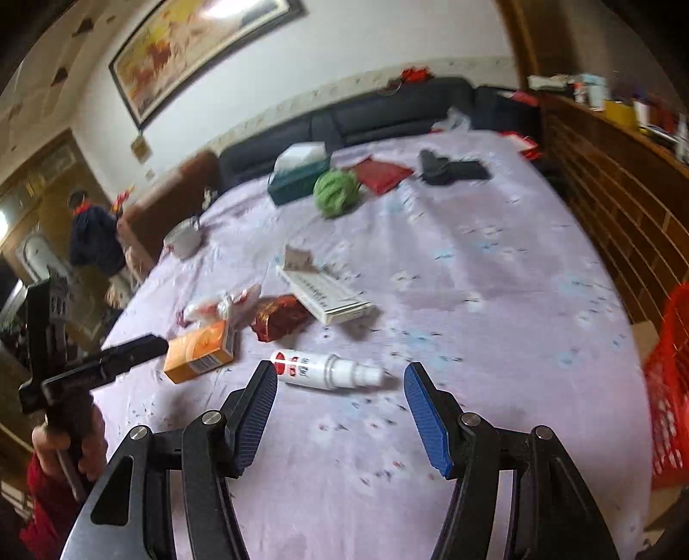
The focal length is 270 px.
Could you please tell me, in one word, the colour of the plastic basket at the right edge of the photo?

Red

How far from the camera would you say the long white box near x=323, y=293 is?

About 25.7 centimetres.

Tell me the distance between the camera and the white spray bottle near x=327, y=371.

About 19.9 centimetres.

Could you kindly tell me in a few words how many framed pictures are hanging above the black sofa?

Just one picture.

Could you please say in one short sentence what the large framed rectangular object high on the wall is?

It is a framed picture.

